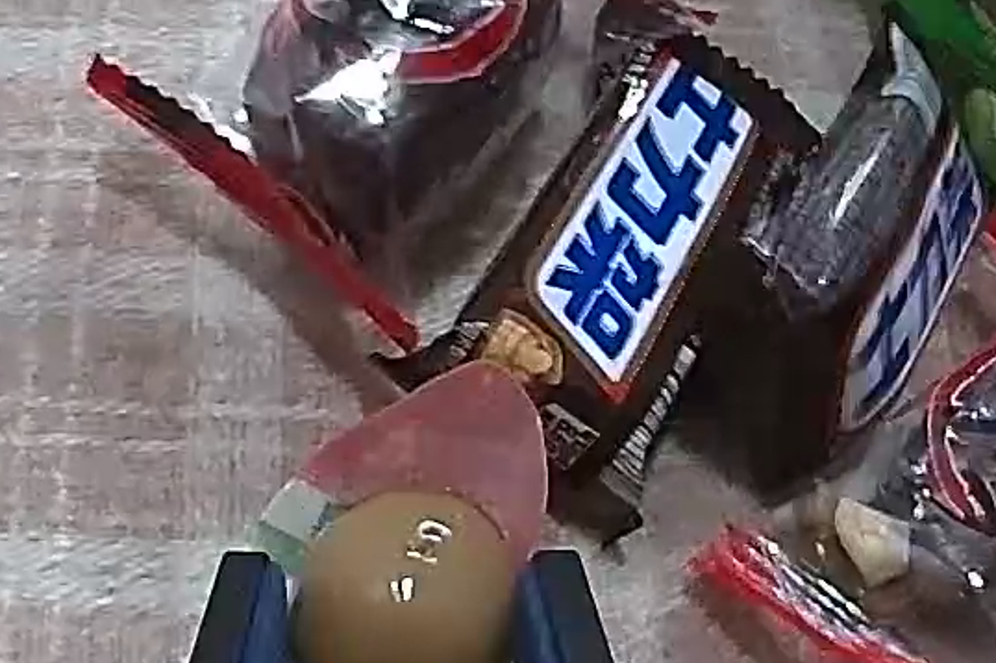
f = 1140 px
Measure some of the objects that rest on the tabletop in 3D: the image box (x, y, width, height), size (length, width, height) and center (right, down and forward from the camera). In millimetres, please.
1. black candy wrapper: [381, 31, 434, 510]; [70, 33, 19]; [17, -10, 153] mm

